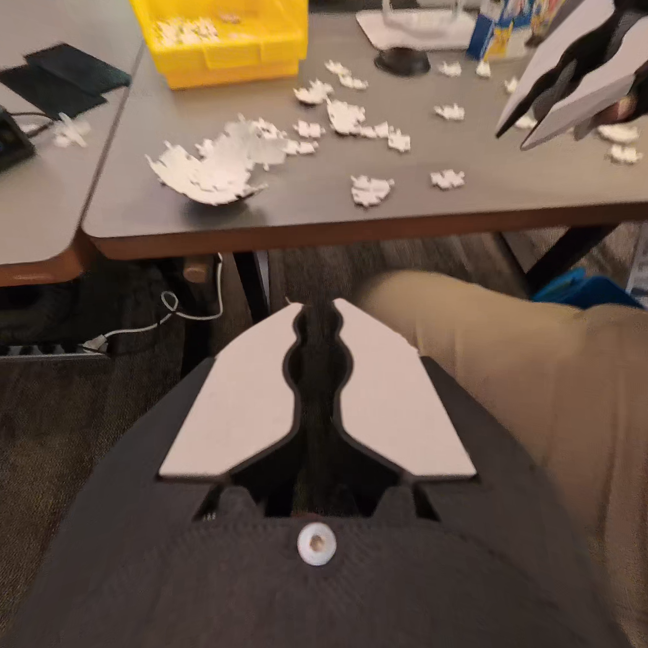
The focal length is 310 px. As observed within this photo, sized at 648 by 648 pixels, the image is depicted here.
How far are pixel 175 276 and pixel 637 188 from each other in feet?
2.977

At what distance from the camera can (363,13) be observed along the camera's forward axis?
607mm

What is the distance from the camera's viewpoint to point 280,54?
1.411 ft

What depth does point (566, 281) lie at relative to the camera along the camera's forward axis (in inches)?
32.32

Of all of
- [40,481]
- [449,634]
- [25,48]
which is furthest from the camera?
[40,481]

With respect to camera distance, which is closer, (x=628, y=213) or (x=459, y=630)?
(x=459, y=630)

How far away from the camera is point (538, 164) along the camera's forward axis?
38.1 cm

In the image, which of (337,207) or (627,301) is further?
(627,301)

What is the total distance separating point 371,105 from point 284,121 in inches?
5.07

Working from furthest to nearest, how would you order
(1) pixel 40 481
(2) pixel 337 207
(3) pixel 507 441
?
(1) pixel 40 481
(2) pixel 337 207
(3) pixel 507 441

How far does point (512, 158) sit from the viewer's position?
1.266 ft

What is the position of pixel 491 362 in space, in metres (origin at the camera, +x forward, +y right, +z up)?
(0.302, 0.162, -0.037)

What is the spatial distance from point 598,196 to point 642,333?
0.170 m

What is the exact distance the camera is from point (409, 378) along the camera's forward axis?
8.6 centimetres

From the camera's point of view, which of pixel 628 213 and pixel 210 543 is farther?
pixel 628 213

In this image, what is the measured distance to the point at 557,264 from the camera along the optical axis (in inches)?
40.12

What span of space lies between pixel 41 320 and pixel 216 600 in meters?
1.005

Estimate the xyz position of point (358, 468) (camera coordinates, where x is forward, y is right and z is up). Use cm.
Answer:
(6.9, 0.8, -3.3)

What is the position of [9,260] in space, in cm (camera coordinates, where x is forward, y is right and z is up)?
(28.7, -29.8, 6.0)

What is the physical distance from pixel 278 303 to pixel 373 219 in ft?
2.591

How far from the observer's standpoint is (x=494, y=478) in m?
0.062

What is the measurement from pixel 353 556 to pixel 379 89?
1.866ft

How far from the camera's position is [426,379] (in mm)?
87
